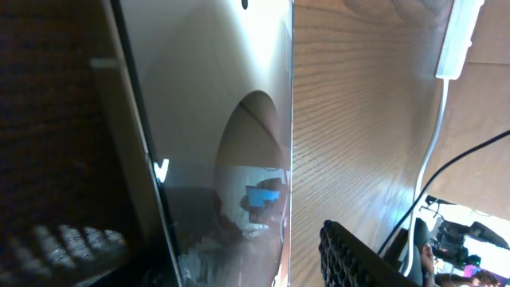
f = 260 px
- In the wrist camera image, what side-to-side and up-down translation aligns the tool tip with the narrow white plastic power strip seen at (463, 16)?
(A) 0.272 metres left, then 0.074 metres down (B) 0.272 metres right, then 0.074 metres down (C) 0.272 metres right, then 0.074 metres up (D) 0.272 metres left, then 0.074 metres up
- (C)
- How deep is the narrow white plastic power strip seen at (463, 16) relative to the fingertips, in the gripper's pointing direction?
(A) 0.176 metres (B) 0.306 metres
- (B)
